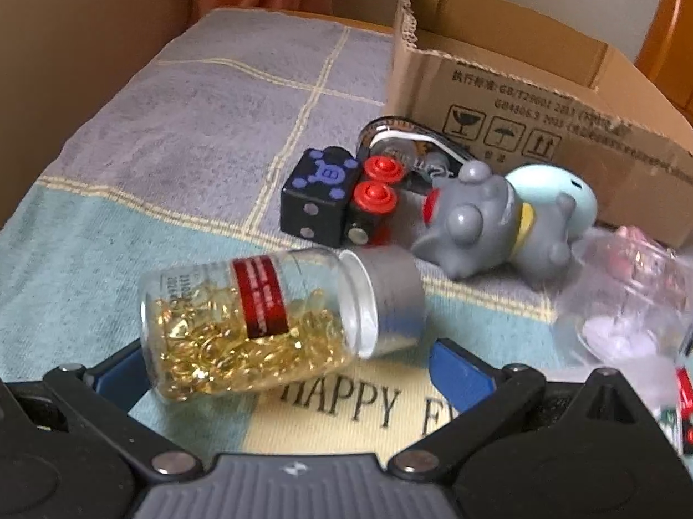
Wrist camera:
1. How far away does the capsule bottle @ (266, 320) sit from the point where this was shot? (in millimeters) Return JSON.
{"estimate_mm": 121}
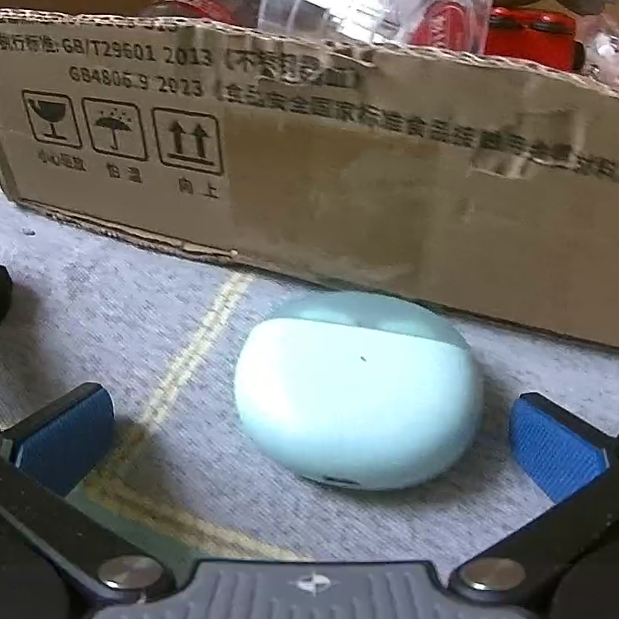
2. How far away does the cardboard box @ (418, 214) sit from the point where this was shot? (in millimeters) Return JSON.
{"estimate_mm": 151}
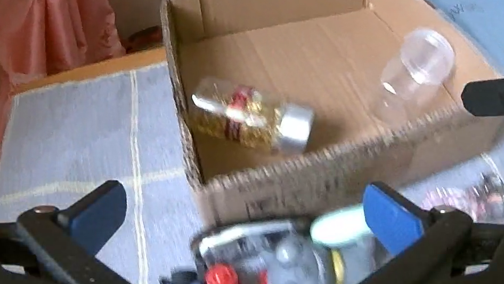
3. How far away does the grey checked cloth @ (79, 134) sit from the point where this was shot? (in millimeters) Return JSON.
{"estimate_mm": 351}
